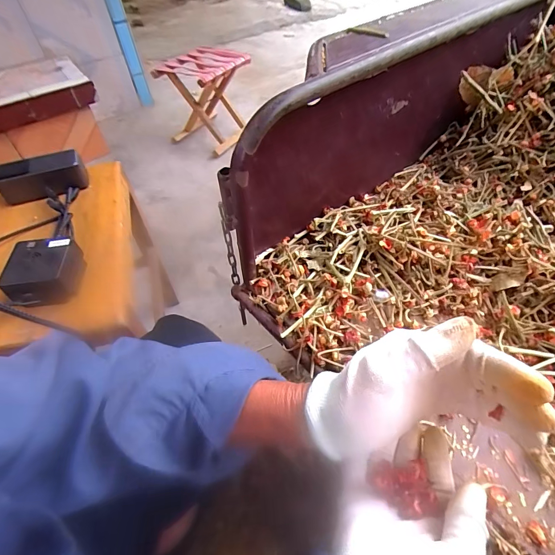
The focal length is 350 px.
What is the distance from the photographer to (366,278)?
0.437 metres

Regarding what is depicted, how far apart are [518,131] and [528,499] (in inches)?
19.51

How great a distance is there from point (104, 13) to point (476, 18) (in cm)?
147.9

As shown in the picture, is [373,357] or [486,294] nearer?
[373,357]

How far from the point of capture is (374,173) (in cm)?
58.2

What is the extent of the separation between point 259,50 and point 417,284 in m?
2.236

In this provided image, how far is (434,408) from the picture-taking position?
0.857ft

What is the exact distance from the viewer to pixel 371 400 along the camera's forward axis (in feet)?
0.711

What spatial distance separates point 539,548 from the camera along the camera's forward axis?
282 mm

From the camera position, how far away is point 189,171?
4.493ft

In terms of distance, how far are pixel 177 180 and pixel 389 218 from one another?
1026 millimetres

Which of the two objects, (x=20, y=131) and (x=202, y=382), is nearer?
(x=202, y=382)

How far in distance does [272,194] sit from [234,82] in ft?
5.400

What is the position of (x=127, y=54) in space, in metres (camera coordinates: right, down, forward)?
(-0.640, -0.949, 1.479)

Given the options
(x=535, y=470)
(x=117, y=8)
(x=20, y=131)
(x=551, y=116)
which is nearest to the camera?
(x=535, y=470)

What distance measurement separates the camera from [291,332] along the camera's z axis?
0.421 meters

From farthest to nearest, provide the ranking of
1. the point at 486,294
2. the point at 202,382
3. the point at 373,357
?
the point at 486,294
the point at 202,382
the point at 373,357

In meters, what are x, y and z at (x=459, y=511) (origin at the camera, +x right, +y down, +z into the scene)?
(0.119, 0.154, 0.228)

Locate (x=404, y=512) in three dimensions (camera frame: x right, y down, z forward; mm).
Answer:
(90, 167, 247)

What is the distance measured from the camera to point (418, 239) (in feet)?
1.474

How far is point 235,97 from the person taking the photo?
5.896 ft

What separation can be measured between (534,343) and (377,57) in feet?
1.188
